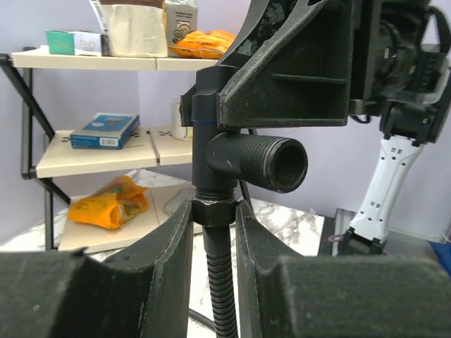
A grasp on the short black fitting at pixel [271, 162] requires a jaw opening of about two centimetres.
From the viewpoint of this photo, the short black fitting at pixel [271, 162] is nine centimetres away.
